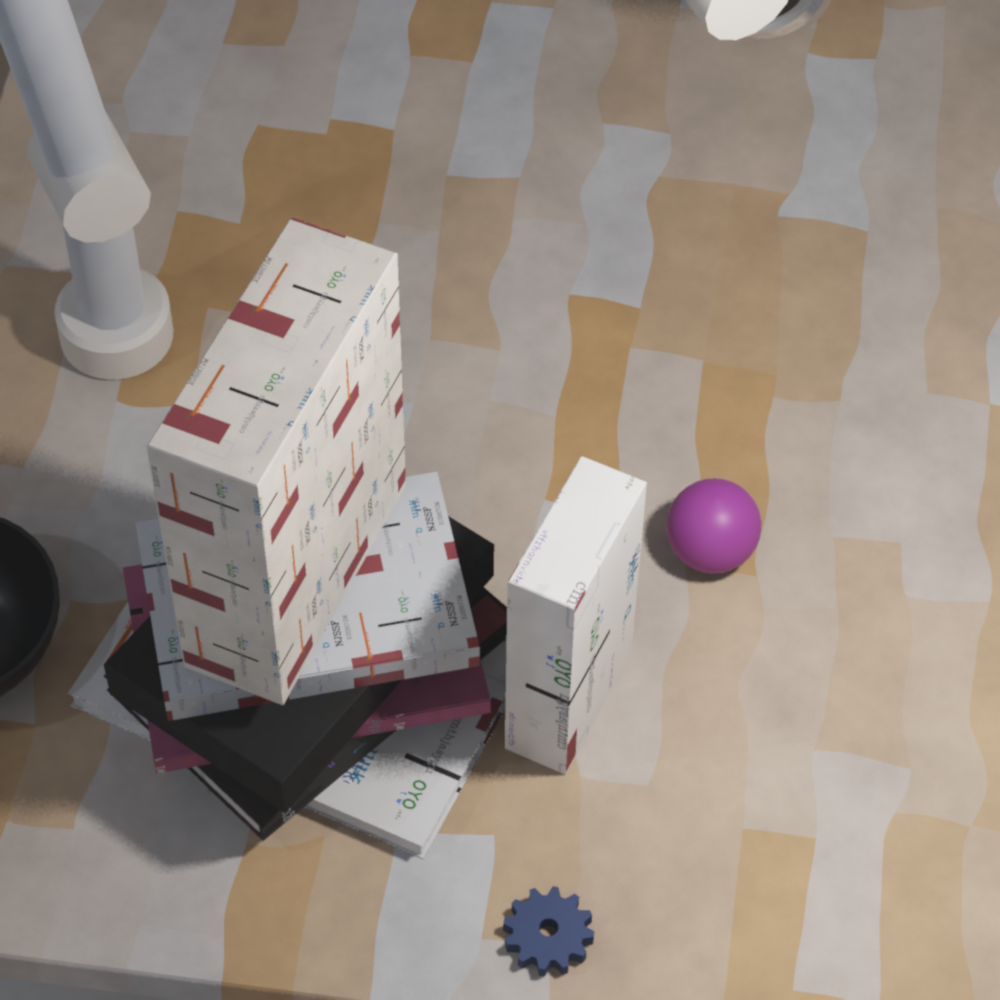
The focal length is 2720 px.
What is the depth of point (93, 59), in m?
1.874
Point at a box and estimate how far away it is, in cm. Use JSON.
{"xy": [572, 613], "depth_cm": 141.7}
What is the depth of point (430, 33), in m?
1.890
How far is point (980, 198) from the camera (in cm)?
180.8
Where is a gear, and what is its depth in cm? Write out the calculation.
Pixel: (544, 945)
Opposite edges: (510, 935), (586, 927)
Apparent size = √((586 - 510)² + (935 - 927)²) = 76 px
Actual size ≈ 4.2 cm
Depth = focal length × actual size / apparent size = 2720 × 4.2 / 76 = 150.3 cm
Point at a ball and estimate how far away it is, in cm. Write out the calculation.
Pixel: (714, 525)
Opposite edges: (693, 483), (735, 567)
Apparent size = √((735 - 693)² + (567 - 483)²) = 94 px
Actual size ≈ 5.6 cm
Depth = focal length × actual size / apparent size = 2720 × 5.6 / 94 = 162.0 cm
